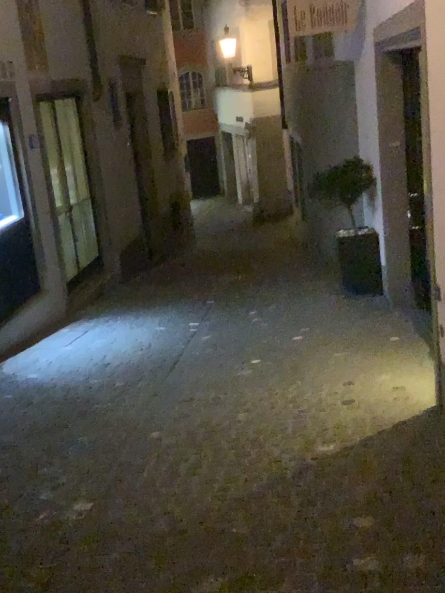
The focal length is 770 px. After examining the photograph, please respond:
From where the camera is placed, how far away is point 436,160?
3607 millimetres

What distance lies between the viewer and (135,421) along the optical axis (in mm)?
4823

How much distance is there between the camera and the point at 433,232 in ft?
12.9

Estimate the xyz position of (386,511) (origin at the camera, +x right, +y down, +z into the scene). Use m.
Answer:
(0.68, 0.89, 3.30)

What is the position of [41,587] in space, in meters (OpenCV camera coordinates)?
(-0.69, 1.11, 2.98)

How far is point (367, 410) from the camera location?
441cm

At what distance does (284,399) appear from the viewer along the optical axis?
4.79 metres

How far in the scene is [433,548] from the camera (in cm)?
300

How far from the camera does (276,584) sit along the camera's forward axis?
9.34 feet

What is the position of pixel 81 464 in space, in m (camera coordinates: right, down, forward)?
(-0.76, 0.91, 4.19)

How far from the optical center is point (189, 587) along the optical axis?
9.46 feet

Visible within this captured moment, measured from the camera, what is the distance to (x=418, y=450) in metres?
3.85
